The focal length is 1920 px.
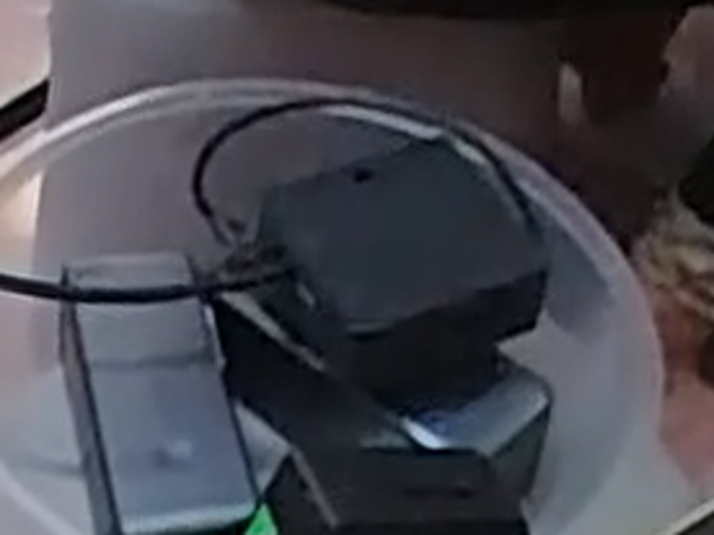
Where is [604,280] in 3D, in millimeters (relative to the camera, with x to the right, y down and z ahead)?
(84, 4, 672)

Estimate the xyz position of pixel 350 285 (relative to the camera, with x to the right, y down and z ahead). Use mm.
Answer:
(-2, 6, 668)

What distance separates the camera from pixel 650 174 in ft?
4.310

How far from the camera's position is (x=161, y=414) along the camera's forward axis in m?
0.632

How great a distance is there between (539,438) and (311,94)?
0.149 metres

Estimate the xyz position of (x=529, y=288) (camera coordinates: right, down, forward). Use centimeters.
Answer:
(5.7, 0.7, 65.6)

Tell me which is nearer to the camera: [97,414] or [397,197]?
[97,414]

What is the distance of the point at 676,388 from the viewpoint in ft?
3.487

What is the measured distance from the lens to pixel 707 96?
121.2 centimetres

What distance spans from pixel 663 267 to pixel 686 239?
0.019m

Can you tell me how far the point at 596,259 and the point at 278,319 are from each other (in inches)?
4.42

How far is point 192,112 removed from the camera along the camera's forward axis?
2.360 ft

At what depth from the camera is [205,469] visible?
62.6 centimetres

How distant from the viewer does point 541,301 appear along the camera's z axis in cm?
66.2

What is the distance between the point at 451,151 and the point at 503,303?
0.069 meters

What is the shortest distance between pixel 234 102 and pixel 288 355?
0.097 metres

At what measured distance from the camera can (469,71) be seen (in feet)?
3.535

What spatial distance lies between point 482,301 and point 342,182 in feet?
0.236

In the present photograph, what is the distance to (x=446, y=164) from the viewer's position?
692 mm
